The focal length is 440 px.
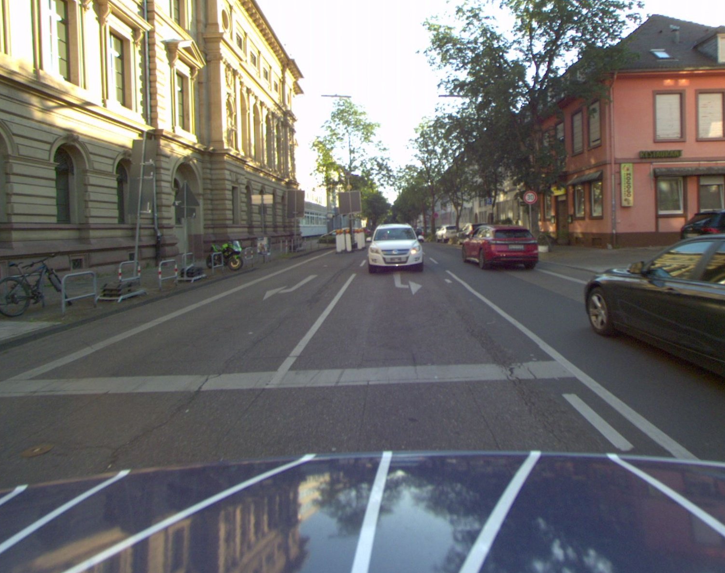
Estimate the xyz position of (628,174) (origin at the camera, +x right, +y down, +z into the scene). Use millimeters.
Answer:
(12488, -5217, 19255)

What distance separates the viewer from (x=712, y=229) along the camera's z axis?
13.1 meters

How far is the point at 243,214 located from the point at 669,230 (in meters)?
22.5

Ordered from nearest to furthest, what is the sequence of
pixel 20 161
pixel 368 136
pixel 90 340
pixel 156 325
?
pixel 90 340 → pixel 156 325 → pixel 20 161 → pixel 368 136

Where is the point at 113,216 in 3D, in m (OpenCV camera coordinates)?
(-8.96, -2.61, 16.22)

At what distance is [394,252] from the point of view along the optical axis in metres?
14.5

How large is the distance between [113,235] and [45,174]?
354 cm

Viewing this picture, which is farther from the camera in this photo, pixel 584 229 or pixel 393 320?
pixel 584 229

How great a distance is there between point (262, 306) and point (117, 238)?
9.55m

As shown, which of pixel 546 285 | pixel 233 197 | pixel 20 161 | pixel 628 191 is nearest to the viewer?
pixel 546 285

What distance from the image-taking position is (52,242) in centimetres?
1349

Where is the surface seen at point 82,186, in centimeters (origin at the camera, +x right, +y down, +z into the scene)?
(-923, -338, 1481)

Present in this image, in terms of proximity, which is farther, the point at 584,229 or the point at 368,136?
the point at 368,136

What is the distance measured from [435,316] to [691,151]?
1921 centimetres

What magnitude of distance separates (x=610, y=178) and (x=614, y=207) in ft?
4.54

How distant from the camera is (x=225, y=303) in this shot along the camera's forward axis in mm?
10791

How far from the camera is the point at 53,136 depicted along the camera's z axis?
13326 mm

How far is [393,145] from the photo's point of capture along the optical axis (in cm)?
4056

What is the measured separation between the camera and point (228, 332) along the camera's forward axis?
25.3ft

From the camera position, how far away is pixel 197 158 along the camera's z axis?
22.2m

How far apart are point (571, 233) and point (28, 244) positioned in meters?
24.2

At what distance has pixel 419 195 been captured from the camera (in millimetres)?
54807

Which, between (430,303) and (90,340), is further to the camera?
(430,303)
